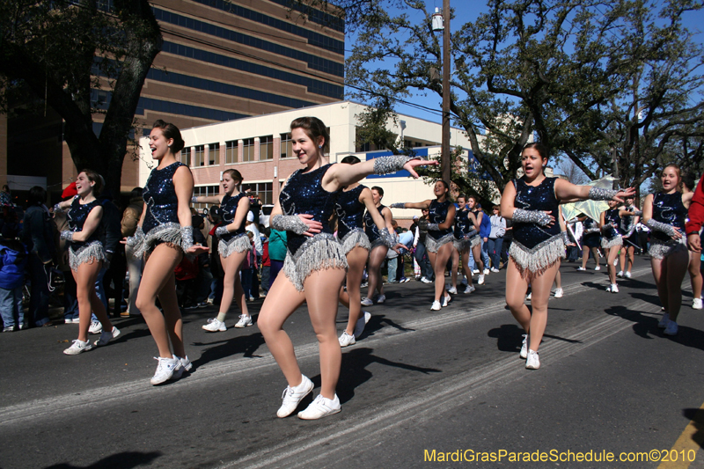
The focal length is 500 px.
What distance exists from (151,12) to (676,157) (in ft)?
155

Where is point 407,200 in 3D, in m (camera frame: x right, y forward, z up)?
(4.24, 38.22, 2.61)

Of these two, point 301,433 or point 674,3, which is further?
point 674,3

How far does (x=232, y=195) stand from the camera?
6.90m

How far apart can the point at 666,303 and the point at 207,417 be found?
20.4 feet

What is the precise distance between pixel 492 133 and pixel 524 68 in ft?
10.6

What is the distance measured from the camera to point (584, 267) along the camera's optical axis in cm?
1517

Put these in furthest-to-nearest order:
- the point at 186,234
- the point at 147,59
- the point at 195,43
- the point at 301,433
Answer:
the point at 195,43 → the point at 147,59 → the point at 186,234 → the point at 301,433

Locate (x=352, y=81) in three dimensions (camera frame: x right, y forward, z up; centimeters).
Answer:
(2, 2253, 685)

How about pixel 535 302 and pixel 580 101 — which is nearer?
pixel 535 302

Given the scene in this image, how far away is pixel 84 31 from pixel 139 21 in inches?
45.2

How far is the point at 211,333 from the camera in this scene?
21.6ft

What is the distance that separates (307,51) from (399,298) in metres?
64.7

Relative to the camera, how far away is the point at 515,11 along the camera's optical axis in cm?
2039

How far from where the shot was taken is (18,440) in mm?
3316

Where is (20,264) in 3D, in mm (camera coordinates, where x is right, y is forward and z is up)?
(-4486, 6816, -405)

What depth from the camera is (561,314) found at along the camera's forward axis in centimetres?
791

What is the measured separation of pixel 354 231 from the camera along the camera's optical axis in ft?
20.2

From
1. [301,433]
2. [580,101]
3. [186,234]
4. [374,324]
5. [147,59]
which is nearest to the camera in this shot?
[301,433]

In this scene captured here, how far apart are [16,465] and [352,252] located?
12.6 feet

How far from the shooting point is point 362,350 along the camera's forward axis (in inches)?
220

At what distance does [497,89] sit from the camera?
842 inches

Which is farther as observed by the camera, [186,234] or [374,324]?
[374,324]
